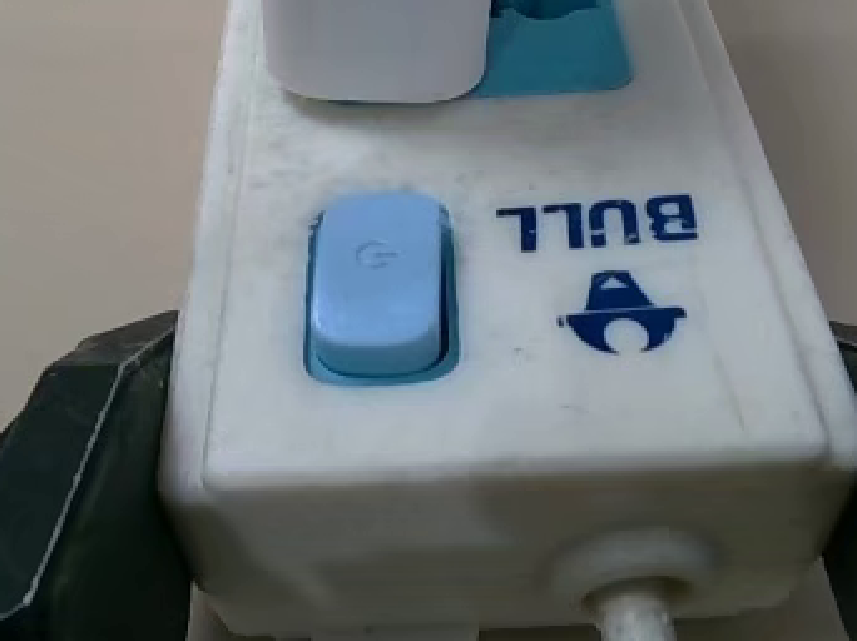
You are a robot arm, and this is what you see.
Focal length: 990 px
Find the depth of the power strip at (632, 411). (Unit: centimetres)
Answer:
Around 7.4 centimetres
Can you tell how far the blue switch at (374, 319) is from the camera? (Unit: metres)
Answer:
Around 0.077 metres
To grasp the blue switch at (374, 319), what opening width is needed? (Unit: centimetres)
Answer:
Around 1.1 centimetres
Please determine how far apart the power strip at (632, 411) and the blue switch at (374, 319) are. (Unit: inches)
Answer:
Around 0.8 inches
